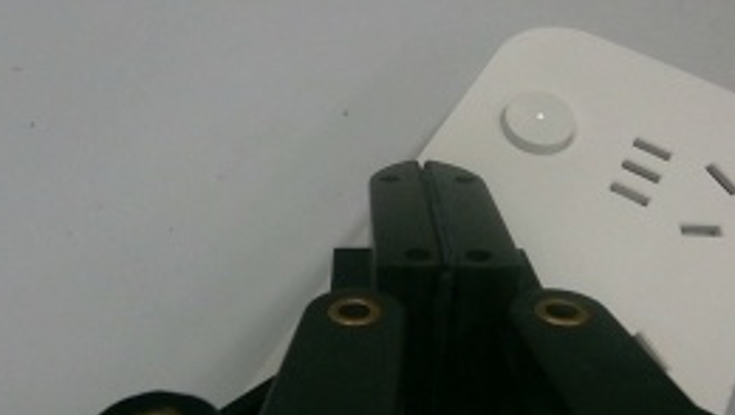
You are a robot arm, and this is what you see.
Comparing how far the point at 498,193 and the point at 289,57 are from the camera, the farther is the point at 289,57.
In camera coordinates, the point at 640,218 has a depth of four inches.
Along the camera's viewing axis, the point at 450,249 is three inches out.
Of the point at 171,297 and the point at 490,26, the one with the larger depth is the point at 490,26.
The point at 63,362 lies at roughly five inches from the camera.
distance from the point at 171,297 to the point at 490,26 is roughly five inches
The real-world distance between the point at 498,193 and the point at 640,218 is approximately one inch.
